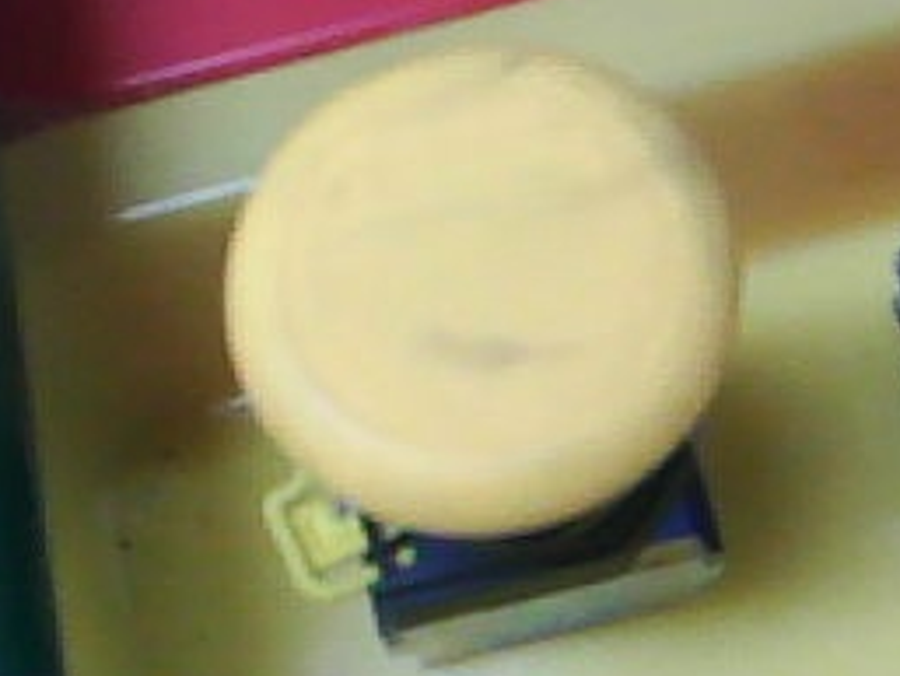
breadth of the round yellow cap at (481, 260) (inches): 1.5
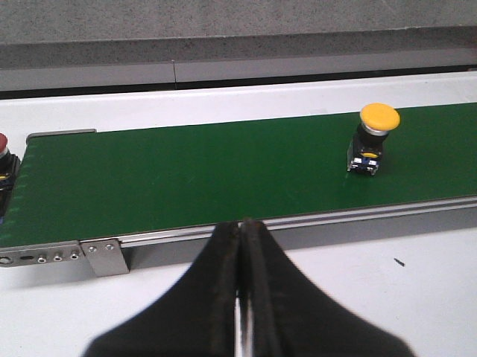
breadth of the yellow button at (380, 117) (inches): 1.4
